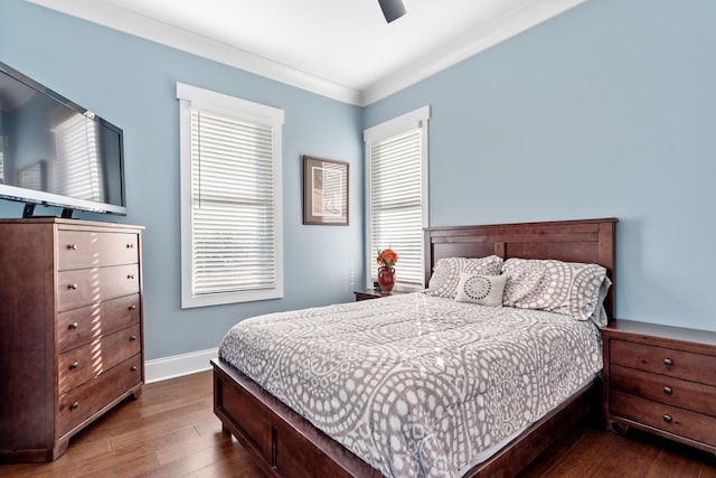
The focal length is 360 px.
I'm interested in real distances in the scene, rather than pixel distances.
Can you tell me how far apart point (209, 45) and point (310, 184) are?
1563 mm

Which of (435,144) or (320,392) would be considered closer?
(320,392)

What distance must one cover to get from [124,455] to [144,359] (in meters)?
1.02

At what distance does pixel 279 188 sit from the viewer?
12.1ft

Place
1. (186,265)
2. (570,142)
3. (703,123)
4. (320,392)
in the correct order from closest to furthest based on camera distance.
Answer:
(320,392), (703,123), (570,142), (186,265)

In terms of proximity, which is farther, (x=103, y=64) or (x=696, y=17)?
(x=103, y=64)

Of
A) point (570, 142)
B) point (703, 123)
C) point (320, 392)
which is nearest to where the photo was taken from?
point (320, 392)

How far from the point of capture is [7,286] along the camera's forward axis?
1.88 metres

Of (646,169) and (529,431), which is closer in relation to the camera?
(529,431)

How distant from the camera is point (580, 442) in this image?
200 centimetres

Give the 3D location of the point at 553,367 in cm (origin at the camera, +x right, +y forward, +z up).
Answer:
(95, 176, -63)

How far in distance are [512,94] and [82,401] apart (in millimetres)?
3690

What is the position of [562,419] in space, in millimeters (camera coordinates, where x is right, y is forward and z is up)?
(1034, 1828, -913)

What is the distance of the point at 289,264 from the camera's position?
12.4 ft

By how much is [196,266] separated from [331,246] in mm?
1468

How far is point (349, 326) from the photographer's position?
1906 mm

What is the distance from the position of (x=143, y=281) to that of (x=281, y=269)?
1226 millimetres

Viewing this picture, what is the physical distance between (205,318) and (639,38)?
3892 millimetres

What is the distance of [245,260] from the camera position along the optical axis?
3506 mm

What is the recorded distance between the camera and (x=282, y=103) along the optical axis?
377 centimetres

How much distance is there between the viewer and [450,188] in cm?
349

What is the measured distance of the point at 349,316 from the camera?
217 centimetres

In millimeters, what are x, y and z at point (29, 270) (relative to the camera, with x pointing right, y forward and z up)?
(-1724, 1895, -164)
